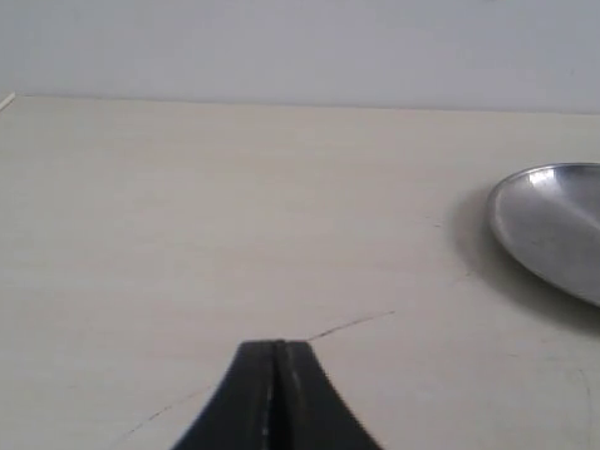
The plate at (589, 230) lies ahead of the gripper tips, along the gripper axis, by 0.339 m.
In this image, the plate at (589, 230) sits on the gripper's right.
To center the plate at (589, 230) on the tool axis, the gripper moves 0.238 m right and 0.100 m down.
